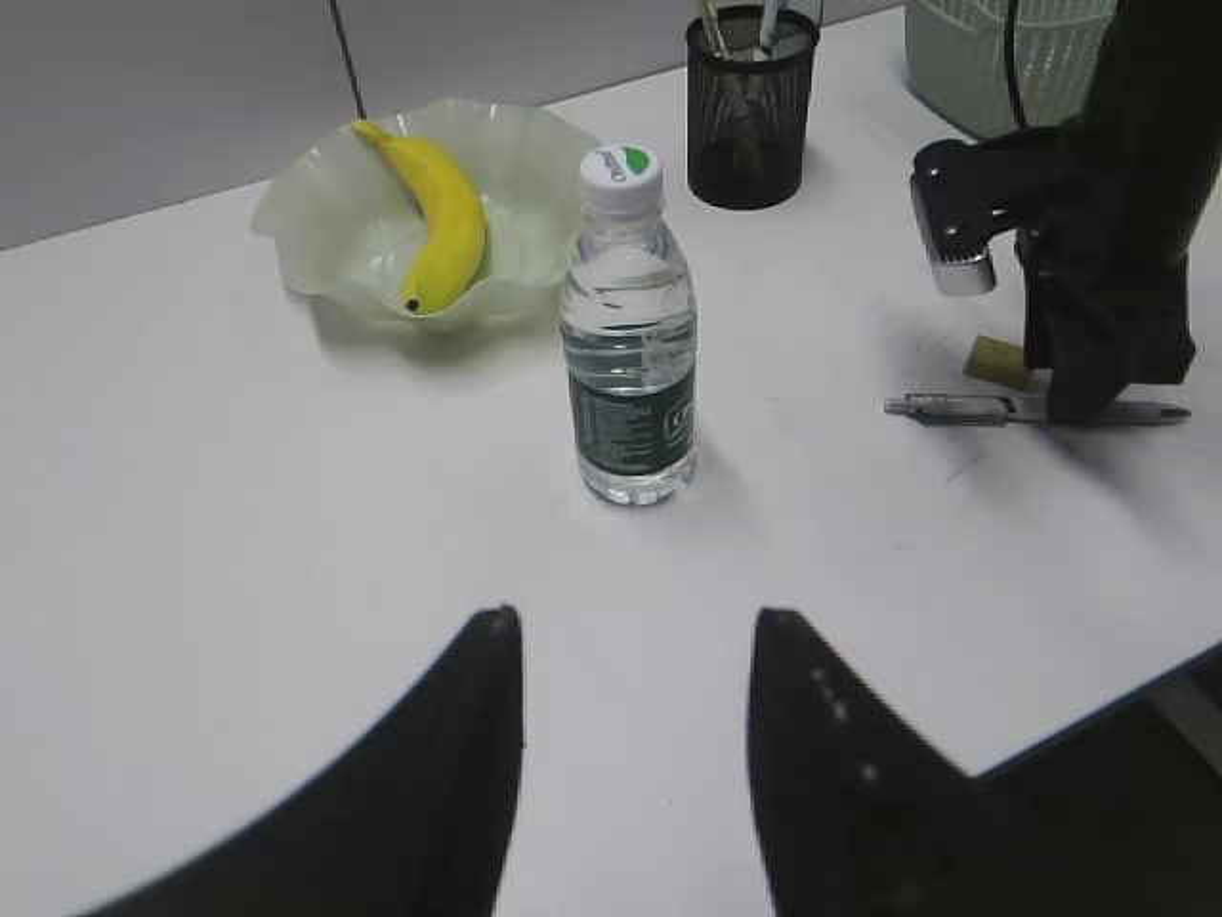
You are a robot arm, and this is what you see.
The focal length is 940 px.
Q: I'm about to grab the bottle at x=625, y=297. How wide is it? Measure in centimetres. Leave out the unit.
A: 5.5
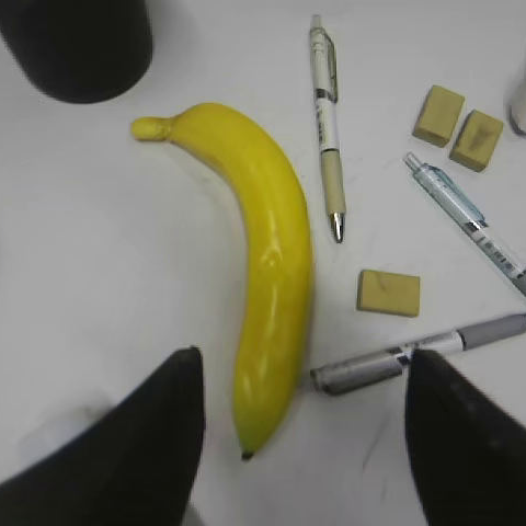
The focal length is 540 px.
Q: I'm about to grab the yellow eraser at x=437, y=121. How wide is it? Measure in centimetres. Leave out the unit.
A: 2.2
